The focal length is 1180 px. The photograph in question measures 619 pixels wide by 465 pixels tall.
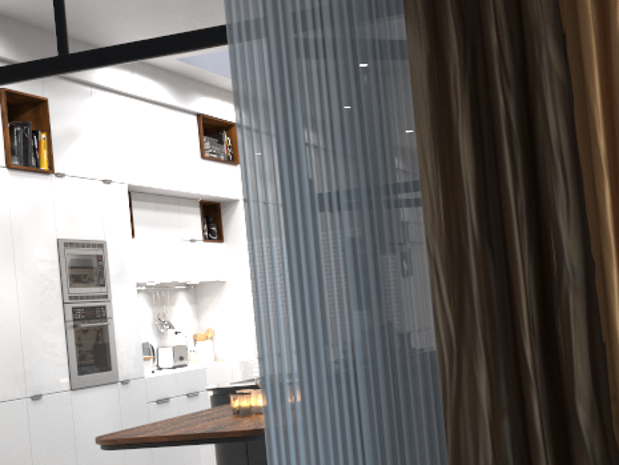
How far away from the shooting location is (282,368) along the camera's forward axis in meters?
3.08

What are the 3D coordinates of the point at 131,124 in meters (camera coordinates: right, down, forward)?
(-1.34, -0.81, 9.01)

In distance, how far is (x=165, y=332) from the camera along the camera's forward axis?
1023cm

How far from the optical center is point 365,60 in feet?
10.0

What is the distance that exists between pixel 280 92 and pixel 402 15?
1.25ft

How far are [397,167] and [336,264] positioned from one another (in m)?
0.30

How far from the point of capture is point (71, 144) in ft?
26.9

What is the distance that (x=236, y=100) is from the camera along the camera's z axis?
3.18 meters

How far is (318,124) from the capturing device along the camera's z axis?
121 inches

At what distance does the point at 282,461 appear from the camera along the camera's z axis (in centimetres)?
308

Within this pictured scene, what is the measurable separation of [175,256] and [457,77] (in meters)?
7.20

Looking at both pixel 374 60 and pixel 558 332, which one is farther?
pixel 374 60

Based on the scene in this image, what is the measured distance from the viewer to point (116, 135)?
8.79 metres

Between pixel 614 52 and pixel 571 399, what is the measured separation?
818 mm

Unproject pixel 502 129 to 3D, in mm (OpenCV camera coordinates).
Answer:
(456, -242, 2778)

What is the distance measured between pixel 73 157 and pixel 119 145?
2.11ft

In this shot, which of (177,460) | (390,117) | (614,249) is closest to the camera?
(614,249)

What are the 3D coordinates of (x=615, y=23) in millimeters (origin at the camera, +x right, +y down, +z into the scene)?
(719, -490, 2755)

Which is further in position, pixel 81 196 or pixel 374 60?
pixel 81 196

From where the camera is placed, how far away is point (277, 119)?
3118 millimetres

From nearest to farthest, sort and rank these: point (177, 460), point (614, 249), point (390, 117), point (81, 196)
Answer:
point (614, 249) → point (390, 117) → point (81, 196) → point (177, 460)

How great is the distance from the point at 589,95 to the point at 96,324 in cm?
587

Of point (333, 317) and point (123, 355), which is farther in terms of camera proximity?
point (123, 355)
